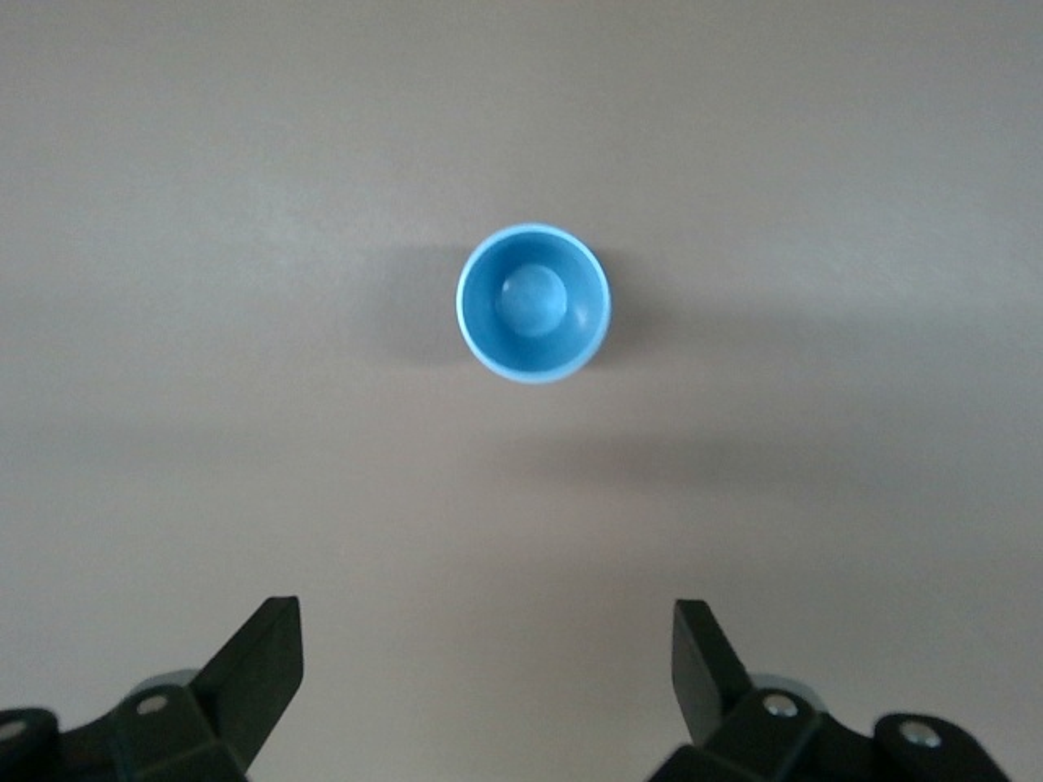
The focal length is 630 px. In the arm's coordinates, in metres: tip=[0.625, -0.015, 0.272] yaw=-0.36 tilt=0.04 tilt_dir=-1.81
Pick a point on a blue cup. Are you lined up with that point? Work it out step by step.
Blue cup: at (533, 300)
Where the gripper would land: (509, 436)
Error right in the image: about 0.018 m
Error up in the image: about 0.091 m
Image right, in the arm's axes = (cos(yaw), sin(yaw)) = (cos(-0.36), sin(-0.36)) = (0.936, -0.352)
Image up, in the arm's axes = (-sin(yaw), cos(yaw)) = (0.352, 0.936)
Move = error right * image right + error up * image up = 0.018 * (0.936, -0.352) + 0.091 * (0.352, 0.936) = (0.049, 0.079) m
New position = tip + move = (0.625, -0.015) + (0.049, 0.079) = (0.674, 0.064) m
Length of the move = sqrt(0.049^2 + 0.079^2) = 0.093 m
Lined up (within 0.02 m)? 0.093 >= 0.02, so no
